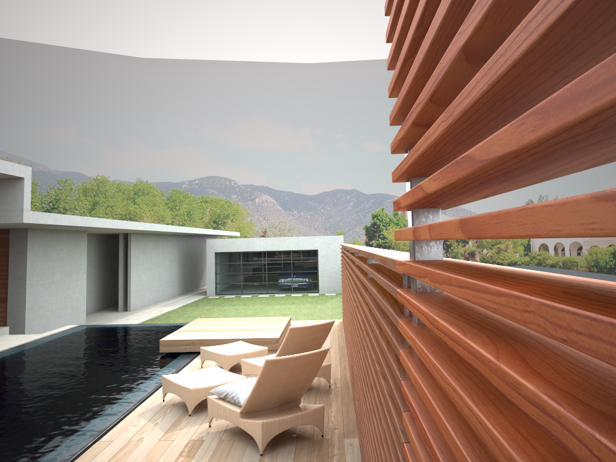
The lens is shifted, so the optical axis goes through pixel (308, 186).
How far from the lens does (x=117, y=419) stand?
18.4ft

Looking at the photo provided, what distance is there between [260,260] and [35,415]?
20.6 meters

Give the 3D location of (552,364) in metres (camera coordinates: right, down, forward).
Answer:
(0.27, 0.20, 0.59)

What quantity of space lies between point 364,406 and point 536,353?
3.18 metres

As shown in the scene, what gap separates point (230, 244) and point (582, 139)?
86.4 ft

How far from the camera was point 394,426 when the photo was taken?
1878mm

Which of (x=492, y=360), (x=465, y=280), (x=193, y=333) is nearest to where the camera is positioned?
(x=492, y=360)

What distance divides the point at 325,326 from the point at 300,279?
1984cm

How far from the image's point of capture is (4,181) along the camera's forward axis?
10.9 m

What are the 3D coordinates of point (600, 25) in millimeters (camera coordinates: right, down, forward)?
(239, -131, 434)

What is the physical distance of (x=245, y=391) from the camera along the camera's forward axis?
5012 mm

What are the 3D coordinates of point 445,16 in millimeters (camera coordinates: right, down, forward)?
(212, -262, 819)

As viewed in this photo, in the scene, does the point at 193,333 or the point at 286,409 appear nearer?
the point at 286,409

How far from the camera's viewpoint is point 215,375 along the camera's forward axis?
20.5 feet

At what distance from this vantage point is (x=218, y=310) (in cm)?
1989

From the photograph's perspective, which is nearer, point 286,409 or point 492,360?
point 492,360

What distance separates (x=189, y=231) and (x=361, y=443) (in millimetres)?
19908

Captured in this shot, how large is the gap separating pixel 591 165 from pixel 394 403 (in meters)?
1.45

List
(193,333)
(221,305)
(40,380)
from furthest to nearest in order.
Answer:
1. (221,305)
2. (193,333)
3. (40,380)

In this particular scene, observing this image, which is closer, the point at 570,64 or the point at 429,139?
the point at 570,64

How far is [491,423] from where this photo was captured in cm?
65

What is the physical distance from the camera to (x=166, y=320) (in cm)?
1755

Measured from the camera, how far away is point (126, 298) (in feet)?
68.0
